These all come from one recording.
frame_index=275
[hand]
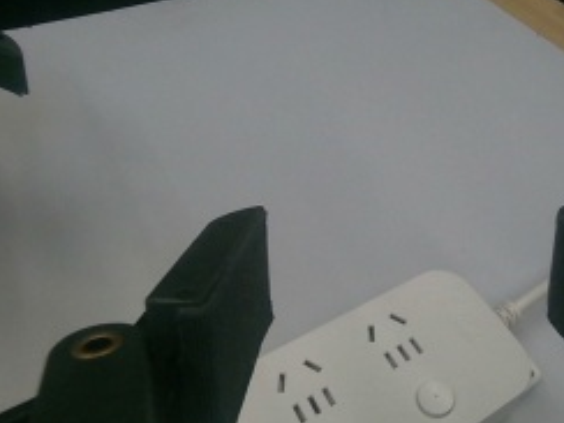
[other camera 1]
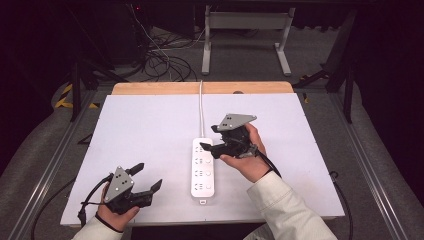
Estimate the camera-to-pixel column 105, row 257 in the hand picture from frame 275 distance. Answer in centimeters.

Approximately 28.4 cm.

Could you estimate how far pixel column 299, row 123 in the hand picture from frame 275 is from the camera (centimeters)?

The camera is 34.7 cm from pixel column 299, row 123 in the hand picture from frame 275.

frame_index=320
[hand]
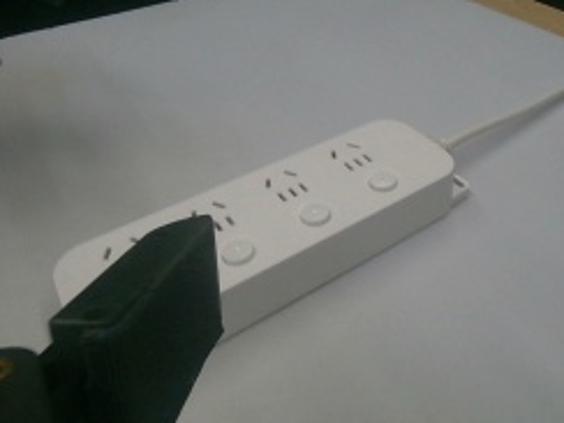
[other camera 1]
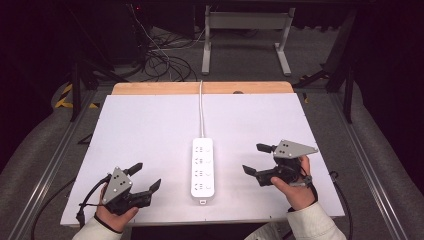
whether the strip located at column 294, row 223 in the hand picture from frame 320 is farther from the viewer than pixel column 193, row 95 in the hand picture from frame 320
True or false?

False

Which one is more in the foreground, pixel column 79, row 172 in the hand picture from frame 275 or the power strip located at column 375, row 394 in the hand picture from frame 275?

Going with the power strip located at column 375, row 394 in the hand picture from frame 275.

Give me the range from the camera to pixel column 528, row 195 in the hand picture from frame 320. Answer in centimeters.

About 28.7 cm.

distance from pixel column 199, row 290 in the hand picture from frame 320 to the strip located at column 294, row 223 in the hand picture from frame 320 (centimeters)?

Around 15.9 cm.

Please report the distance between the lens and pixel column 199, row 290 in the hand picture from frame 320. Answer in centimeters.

Depth: 8.9 cm.

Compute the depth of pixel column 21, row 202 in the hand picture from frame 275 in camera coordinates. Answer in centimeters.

Estimated at 31.2 cm.

